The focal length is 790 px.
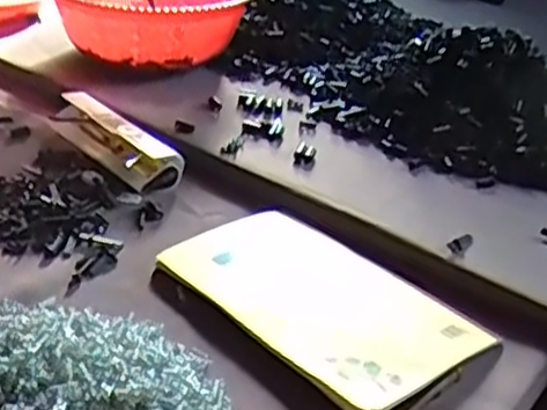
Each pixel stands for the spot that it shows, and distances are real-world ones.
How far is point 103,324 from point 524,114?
1.653 feet

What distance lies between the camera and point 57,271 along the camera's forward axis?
57.4 cm

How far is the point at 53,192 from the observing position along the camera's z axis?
65.3 centimetres

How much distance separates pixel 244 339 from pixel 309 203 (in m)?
0.19

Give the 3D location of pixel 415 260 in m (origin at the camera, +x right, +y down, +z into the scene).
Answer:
(0.109, 0.042, 0.618)

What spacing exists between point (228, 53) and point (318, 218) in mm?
355

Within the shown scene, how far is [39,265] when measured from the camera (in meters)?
0.58

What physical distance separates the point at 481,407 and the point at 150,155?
348 millimetres

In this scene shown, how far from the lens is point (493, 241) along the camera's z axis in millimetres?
634

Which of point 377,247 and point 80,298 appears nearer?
point 80,298

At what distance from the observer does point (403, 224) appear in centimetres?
65.3

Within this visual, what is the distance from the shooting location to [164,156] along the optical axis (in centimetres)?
69.4

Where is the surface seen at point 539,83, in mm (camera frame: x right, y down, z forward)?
(268, -122, 818)

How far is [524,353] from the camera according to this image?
56.0cm

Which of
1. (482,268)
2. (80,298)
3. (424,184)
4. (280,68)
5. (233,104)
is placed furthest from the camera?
(280,68)

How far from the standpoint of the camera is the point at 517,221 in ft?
2.23

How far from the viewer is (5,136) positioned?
755 mm

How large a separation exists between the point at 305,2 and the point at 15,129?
41.8 cm

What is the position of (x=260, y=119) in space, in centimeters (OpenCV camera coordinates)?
(-1.3, -8.6, 80.4)

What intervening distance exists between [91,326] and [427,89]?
0.46 m

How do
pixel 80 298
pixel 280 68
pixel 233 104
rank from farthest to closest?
pixel 280 68
pixel 233 104
pixel 80 298

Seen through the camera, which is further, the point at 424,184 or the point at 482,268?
the point at 424,184
